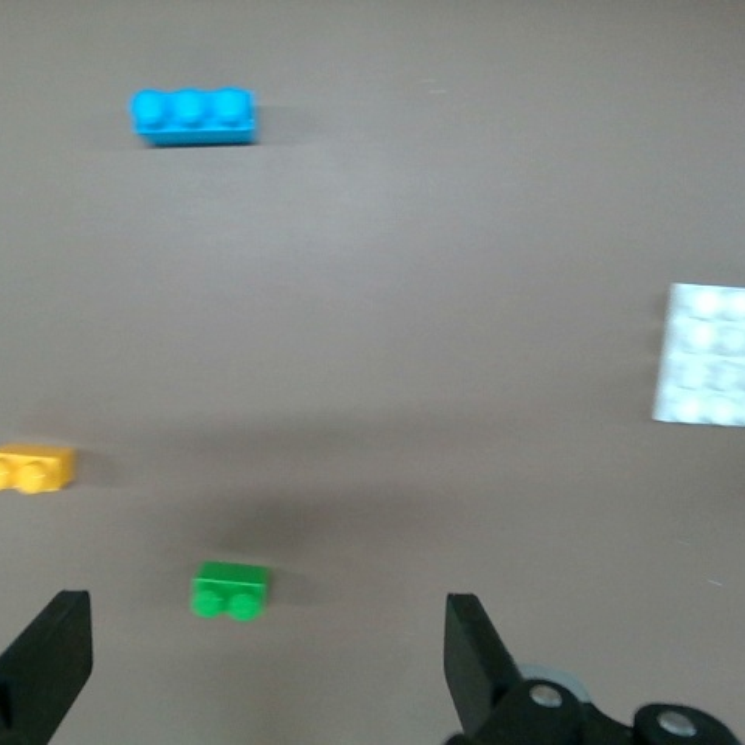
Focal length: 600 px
the green brick grasp width = 66mm
